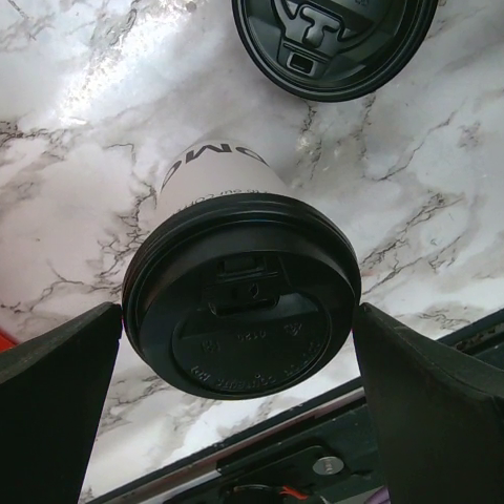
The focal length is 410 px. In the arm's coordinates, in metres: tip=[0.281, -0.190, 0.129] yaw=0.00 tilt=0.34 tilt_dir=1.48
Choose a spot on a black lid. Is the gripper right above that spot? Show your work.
Black lid: pixel (326, 49)
Where the gripper would land: (235, 308)
Gap right in the picture: about 0.046 m
Gap up in the picture: about 0.077 m
Picture right, in the arm's axes = (cos(yaw), sin(yaw)) = (cos(0.00), sin(0.00)) = (1.000, 0.000)
Picture up, in the arm's axes = (-sin(yaw), cos(yaw)) = (0.000, 1.000)
Move = gap right * picture right + gap up * picture up = 0.046 * (1.000, 0.000) + 0.077 * (0.000, 1.000) = (0.046, 0.077) m
New position = tip + move = (0.281, -0.190) + (0.046, 0.077) = (0.327, -0.113) m
Length of the move = sqrt(0.046^2 + 0.077^2) = 0.090 m
Lined up (within 0.02 m)? 0.090 >= 0.02, so no
